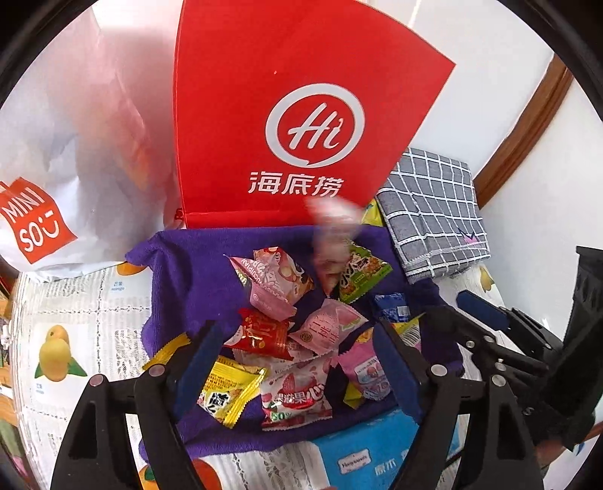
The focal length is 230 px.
* **closest between the red packet at (264, 334) and the blurred pale pink packet at (332, 241):** The red packet.
* **the yellow packet at (230, 392) range from camera:** 149 millimetres.
* **depth order the purple towel at (189, 264) vs the strawberry packet at (298, 392) - farther:** The purple towel.
* **further back: the folded grey checked cloth at (433, 211) or the green packet at (362, 275):** The folded grey checked cloth.
* **estimated 3D distance, the red packet at (264, 334) to the blurred pale pink packet at (332, 241):** 136 millimetres.
* **nearest to cam (the red bag at (286, 94)|the point at (289, 444)):** The red bag at (286, 94).
* **lens-to-blue box at (369, 449) distance:** 131 millimetres.
* **depth of the point at (216, 251):** 239 millimetres.
